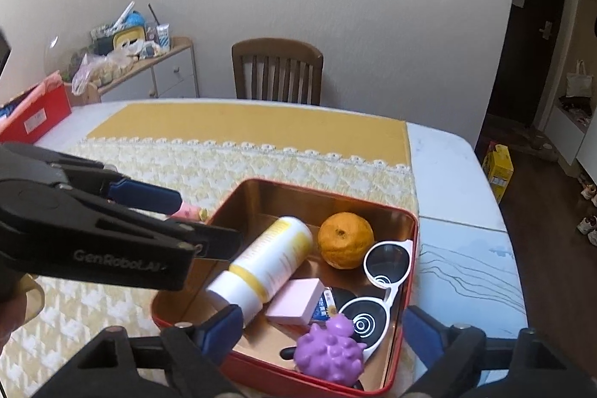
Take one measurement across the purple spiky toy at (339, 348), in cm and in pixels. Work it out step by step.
Physical size ≈ 4.6 cm
Opposite edges: (299, 337), (363, 356)
Size in the image = √((363 - 299)² + (356 - 337)²) = 67 px
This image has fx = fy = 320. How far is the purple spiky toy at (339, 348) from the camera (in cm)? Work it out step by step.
Distance = focal length × physical size / size in the image = 320 × 4.6 / 67 = 22.0 cm
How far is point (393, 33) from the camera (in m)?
1.008
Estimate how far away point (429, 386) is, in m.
0.061
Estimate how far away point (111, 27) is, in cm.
85.2
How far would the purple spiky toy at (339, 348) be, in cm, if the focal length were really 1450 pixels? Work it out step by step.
Distance = focal length × physical size / size in the image = 1450 × 4.6 / 67 = 99.6 cm
